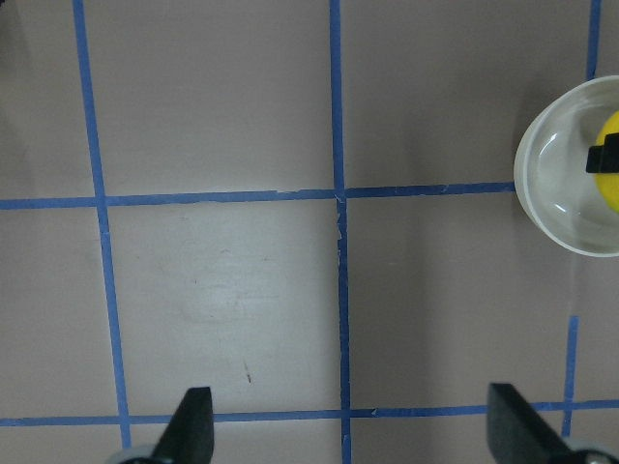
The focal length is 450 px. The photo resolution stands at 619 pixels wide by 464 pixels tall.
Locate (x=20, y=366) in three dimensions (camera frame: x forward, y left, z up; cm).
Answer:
(47.6, 31.0, -14.2)

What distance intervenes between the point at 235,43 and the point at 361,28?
119 millimetres

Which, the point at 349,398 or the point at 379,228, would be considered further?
the point at 349,398

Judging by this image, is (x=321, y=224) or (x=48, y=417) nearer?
(x=321, y=224)

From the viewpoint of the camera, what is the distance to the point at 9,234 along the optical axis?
45.2 cm

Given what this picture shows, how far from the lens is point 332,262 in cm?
45.7

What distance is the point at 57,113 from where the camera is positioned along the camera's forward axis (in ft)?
1.420

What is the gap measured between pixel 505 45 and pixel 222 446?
0.502 meters

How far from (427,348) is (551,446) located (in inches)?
14.75

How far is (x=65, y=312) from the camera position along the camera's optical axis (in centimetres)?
46.6

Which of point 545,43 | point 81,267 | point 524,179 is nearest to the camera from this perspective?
point 524,179

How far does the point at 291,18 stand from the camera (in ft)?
1.374

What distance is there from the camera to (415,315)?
467mm

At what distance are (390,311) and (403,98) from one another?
214 millimetres

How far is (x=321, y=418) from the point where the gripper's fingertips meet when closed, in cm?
35.5

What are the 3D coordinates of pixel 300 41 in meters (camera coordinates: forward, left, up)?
(0.422, 0.011, 0.181)

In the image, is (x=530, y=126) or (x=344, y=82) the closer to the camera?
(x=530, y=126)

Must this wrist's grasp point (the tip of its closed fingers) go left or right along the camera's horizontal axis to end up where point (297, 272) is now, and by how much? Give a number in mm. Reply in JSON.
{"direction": "left", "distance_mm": 27}

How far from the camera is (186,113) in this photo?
1.421ft

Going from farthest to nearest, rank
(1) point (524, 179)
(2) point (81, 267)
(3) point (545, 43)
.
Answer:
(2) point (81, 267) → (3) point (545, 43) → (1) point (524, 179)

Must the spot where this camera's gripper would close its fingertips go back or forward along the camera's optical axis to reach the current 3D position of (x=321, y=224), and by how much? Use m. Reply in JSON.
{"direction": "forward", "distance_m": 0.290}

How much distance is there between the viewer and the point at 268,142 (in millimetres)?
437

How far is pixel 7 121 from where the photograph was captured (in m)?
0.434

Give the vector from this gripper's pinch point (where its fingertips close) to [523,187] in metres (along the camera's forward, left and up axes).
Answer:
(0.224, -0.169, 0.098)

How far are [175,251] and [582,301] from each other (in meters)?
0.422

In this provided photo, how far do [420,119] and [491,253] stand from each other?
154 mm

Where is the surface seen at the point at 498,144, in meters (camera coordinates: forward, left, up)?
(0.438, -0.182, 0.087)
